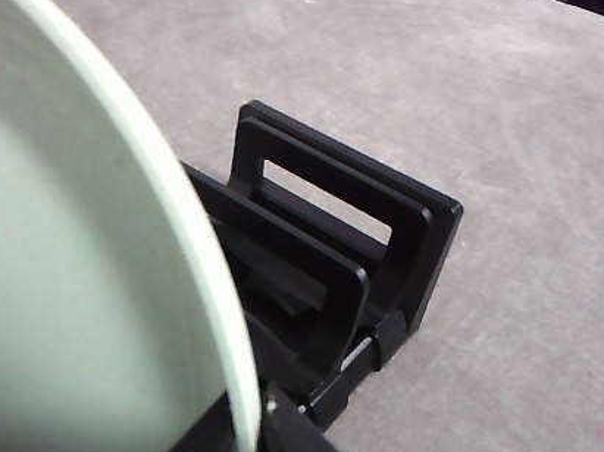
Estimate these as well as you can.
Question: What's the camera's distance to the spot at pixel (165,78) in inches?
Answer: approx. 19.6 inches

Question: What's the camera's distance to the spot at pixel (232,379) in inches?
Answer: approx. 4.0 inches

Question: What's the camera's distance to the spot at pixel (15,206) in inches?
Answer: approx. 5.5 inches

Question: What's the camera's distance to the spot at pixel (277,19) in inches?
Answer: approx. 23.2 inches

